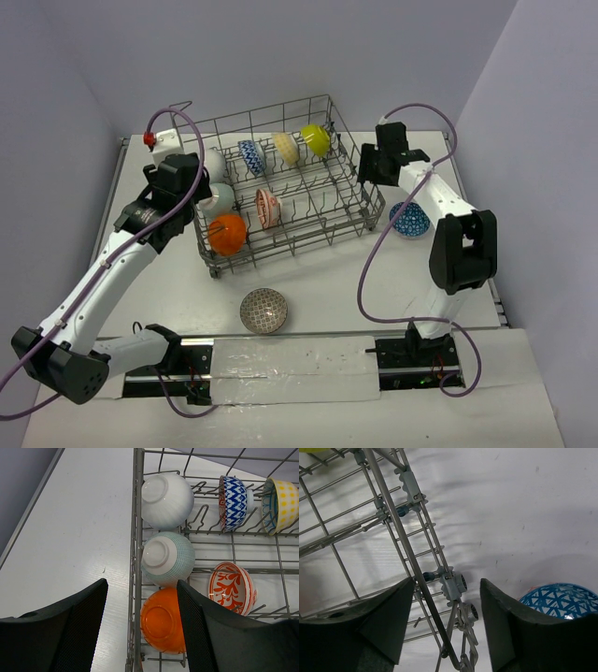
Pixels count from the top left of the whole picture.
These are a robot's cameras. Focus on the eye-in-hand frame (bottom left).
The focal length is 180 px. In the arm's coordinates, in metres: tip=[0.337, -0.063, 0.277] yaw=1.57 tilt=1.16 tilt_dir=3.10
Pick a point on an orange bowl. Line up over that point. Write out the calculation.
Orange bowl: at (161, 623)
Where the gripper would land: (136, 601)
Gap right in the image ≈ 0.040 m
Gap up in the image ≈ -0.040 m
Image right, in the arm's axes = (cos(yaw), sin(yaw)) = (cos(1.57), sin(1.57)) = (0.001, 1.000)
Image up, in the arm's axes = (-sin(yaw), cos(yaw)) = (-1.000, 0.001)
Move = gap right × image right + gap up × image up = 0.040 × (0.001, 1.000) + (-0.040) × (-1.000, 0.001) = (0.040, 0.040) m
New position = tip + move = (0.337, -0.063) + (0.040, 0.040) = (0.377, -0.023) m
Length of the move = √(0.040² + 0.040²) = 0.057 m
Lined up already (within 0.02 m)? 0.057 ≥ 0.02, so no
